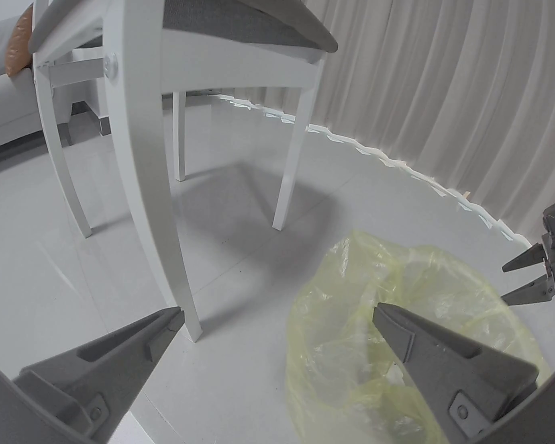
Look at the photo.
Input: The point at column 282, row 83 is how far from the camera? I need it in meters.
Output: The camera is 0.227 metres from the point at column 282, row 83.
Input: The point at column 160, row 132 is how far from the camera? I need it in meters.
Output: The camera is 0.113 metres from the point at column 160, row 132.
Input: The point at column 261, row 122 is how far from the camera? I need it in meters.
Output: The camera is 1.341 metres from the point at column 261, row 122.
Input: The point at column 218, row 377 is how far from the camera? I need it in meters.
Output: The camera is 0.274 metres from the point at column 218, row 377.
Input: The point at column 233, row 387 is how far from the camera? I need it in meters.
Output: The camera is 0.267 metres from the point at column 233, row 387.
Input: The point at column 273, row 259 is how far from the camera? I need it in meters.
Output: The camera is 0.477 metres from the point at column 273, row 259.
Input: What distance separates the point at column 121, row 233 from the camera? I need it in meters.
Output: Somewhere near 0.434 metres.
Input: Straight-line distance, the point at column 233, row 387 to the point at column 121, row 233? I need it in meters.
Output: About 0.419 metres.
